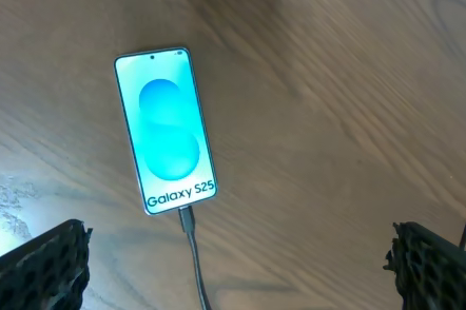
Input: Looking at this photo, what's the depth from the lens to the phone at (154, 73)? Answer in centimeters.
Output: 30.9 centimeters
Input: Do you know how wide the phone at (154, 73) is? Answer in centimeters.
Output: 6.7 centimeters
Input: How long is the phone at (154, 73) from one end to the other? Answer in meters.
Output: 0.144 meters
